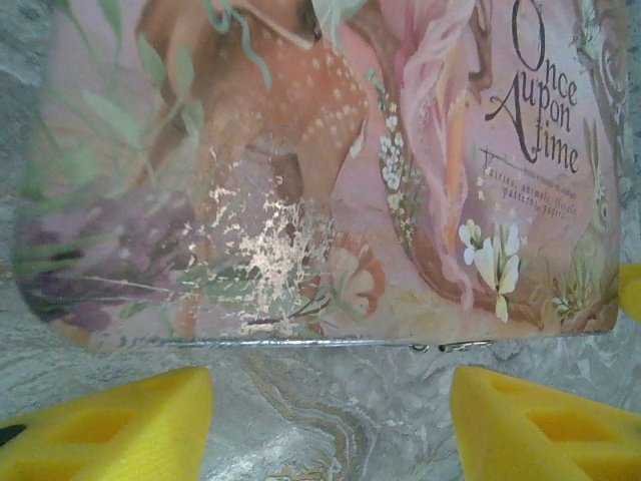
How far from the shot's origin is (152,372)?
140 millimetres

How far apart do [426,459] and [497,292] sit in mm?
161

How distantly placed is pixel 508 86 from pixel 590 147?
7.3 centimetres

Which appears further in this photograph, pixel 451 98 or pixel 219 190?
pixel 451 98

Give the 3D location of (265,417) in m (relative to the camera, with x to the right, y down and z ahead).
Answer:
(-0.026, 0.076, 0.168)

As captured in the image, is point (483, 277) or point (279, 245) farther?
point (483, 277)

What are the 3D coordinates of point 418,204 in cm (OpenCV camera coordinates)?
(2.3, -0.9, 10.0)

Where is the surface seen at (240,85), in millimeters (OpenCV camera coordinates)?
(-15, -27, 68)

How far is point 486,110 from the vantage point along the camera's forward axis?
12.2cm

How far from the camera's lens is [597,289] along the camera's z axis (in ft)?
0.585

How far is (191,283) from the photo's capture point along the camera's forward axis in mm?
63

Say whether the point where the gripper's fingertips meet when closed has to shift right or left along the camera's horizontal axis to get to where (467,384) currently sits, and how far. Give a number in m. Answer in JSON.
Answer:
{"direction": "right", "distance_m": 0.029}

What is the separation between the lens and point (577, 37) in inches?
6.55

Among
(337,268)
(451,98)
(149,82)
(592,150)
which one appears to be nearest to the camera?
(149,82)

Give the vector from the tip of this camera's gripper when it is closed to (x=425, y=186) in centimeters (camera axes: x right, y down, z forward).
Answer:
(2.4, -4.9, 0.8)

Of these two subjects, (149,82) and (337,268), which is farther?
(337,268)

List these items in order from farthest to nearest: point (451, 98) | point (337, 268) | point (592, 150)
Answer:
point (592, 150) → point (451, 98) → point (337, 268)

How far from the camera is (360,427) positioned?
202mm

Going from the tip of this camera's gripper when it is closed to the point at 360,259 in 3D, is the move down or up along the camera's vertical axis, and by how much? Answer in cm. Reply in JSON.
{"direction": "up", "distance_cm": 3.1}

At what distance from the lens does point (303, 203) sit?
77mm

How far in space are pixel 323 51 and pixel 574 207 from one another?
13.6 centimetres

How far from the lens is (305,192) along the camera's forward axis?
0.077 metres

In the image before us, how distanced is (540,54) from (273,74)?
0.403 feet

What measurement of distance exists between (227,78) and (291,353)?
5.29 inches

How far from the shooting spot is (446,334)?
10.7cm

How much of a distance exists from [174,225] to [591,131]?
0.191m

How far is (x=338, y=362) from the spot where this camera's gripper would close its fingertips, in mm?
103
